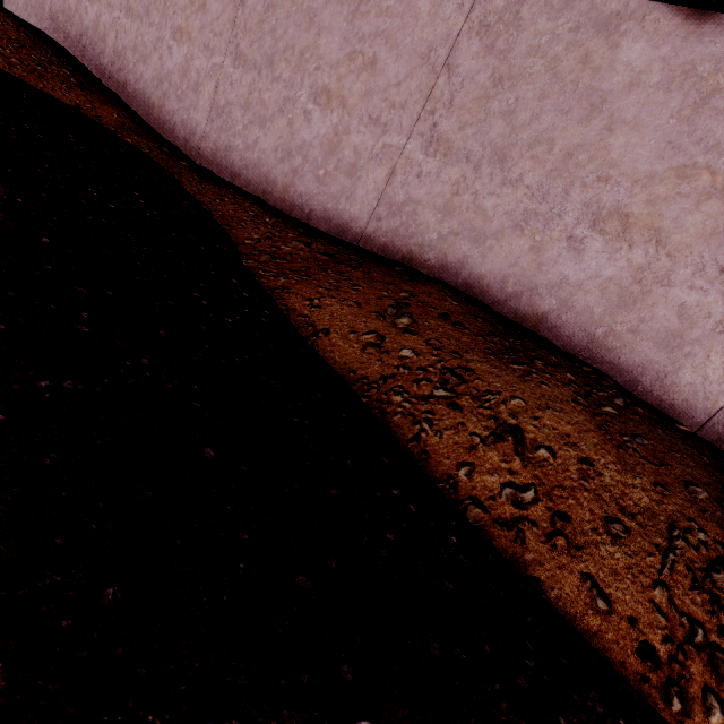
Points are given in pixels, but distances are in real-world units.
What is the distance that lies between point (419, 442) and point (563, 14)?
419 cm

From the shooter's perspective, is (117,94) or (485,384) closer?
(485,384)

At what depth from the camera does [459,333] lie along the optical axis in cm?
309

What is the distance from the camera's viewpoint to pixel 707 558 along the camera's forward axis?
1820 mm

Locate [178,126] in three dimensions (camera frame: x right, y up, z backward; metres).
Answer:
(-3.45, 4.42, -6.79)

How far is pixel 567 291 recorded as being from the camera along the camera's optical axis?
3.53m

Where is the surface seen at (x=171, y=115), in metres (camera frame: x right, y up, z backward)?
(-3.62, 4.68, -6.88)

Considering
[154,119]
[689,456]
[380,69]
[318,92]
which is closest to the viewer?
[689,456]

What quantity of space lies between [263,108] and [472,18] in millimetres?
3215

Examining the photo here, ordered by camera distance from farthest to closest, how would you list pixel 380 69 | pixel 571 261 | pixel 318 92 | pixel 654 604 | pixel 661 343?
pixel 318 92 → pixel 380 69 → pixel 571 261 → pixel 661 343 → pixel 654 604

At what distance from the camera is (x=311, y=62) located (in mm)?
4988

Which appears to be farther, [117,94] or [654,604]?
[117,94]

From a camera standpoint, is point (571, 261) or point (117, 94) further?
point (117, 94)

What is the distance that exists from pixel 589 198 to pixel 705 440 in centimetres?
232

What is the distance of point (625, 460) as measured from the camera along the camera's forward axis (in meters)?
2.21

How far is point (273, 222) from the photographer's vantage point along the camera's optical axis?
492cm

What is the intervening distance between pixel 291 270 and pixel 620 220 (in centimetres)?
310

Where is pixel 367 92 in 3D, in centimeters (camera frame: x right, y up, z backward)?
(6, 339, -455)

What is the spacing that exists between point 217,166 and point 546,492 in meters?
6.87

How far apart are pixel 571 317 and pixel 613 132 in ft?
5.41

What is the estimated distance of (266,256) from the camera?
3912mm

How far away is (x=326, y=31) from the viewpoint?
4.81m

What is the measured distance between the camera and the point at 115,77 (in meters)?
7.89
